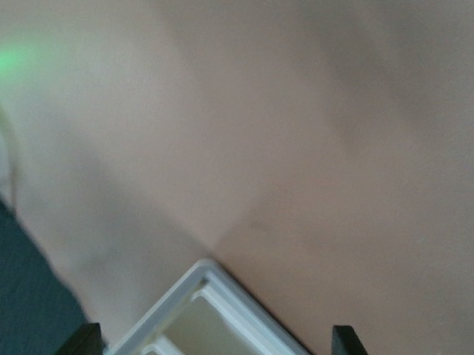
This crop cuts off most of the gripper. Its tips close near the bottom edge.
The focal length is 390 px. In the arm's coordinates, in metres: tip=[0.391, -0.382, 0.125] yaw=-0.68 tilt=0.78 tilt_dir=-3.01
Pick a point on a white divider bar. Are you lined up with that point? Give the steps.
White divider bar: pixel (162, 346)
Going straight down, the gripper lands at: (339, 192)
Error right in the picture ≈ -0.095 m
Error up in the picture ≈ -0.131 m
Picture right, in the arm's axes = (cos(yaw), sin(yaw)) = (cos(-0.68), sin(-0.68)) = (0.778, -0.629)
Picture up, in the arm's axes = (-sin(yaw), cos(yaw)) = (0.629, 0.778)
Move = error right * picture right + error up * picture up = -0.095 * (0.778, -0.629) + (-0.131) * (0.629, 0.778) = (-0.156, -0.042) m
New position = tip + move = (0.391, -0.382) + (-0.156, -0.042) = (0.235, -0.424) m
Length of the move = sqrt((-0.156)^2 + (-0.042)^2) = 0.162 m
Lined up (within 0.02 m)? 0.162 >= 0.02, so no
